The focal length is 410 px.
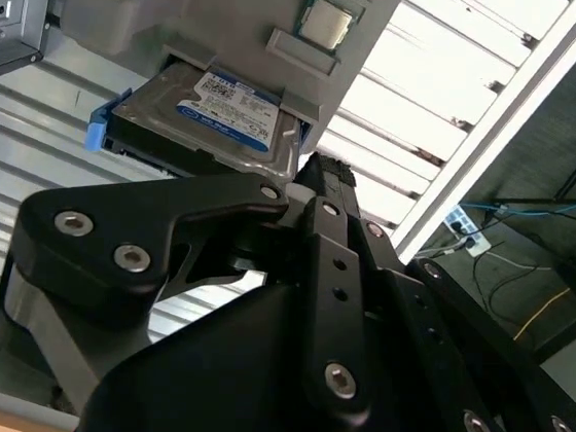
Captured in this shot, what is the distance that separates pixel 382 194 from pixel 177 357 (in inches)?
13.88

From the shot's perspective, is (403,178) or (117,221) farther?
(403,178)

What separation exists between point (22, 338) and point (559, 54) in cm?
38.9

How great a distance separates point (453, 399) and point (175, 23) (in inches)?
12.85

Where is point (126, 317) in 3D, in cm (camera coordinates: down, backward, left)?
(1.7, -7.1, 2.8)

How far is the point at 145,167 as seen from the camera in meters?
0.395

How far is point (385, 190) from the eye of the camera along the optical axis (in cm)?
39.3

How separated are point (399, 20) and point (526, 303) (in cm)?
158.7

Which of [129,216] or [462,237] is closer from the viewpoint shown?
[129,216]

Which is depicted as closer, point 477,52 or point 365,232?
point 365,232

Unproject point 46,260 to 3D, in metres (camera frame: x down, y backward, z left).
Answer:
(0.007, -0.068, 0.040)

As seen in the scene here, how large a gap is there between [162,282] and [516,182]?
1.441 meters

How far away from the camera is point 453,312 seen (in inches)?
4.09

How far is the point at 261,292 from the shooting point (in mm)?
86

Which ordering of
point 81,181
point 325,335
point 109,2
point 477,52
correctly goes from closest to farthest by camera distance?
1. point 325,335
2. point 109,2
3. point 477,52
4. point 81,181

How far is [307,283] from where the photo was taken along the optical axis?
3.35 inches

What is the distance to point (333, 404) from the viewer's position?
0.195ft

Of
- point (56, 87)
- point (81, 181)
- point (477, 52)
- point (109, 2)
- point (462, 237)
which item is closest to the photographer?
point (109, 2)

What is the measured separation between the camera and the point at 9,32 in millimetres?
308

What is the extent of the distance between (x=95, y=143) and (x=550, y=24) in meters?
0.336

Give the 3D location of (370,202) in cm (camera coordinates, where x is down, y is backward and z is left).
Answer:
(-1.4, -40.2, -8.2)

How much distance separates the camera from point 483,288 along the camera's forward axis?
1538mm

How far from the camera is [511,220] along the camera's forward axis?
4.347 feet
